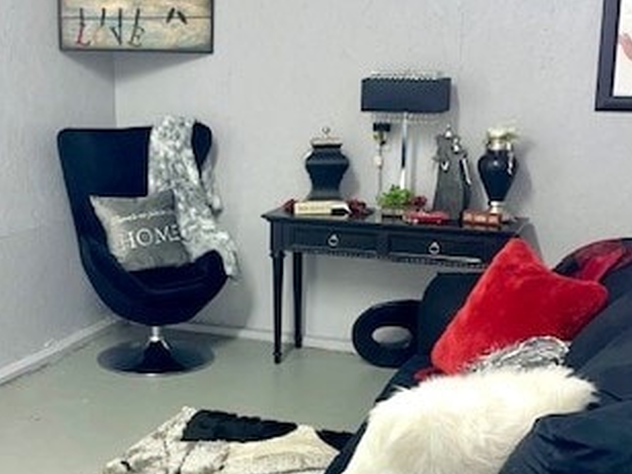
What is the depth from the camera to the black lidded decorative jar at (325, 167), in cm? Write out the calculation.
Opposite edges: (324, 129), (322, 216)
Physical size across the view ≈ 40.2 cm
Apparent size = √((324 - 322)² + (216 - 129)²) = 87 px
Focal length ≈ 960 px
Depth = focal length · physical size / apparent size = 960 · 40.2 / 87 = 443.6 cm
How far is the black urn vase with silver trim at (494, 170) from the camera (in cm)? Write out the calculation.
Opposite edges: (497, 128), (497, 215)
Physical size across the view ≈ 37.0 cm
Apparent size = 215 - 128 = 87 px
Depth = focal length · physical size / apparent size = 960 · 37.0 / 87 = 408.3 cm
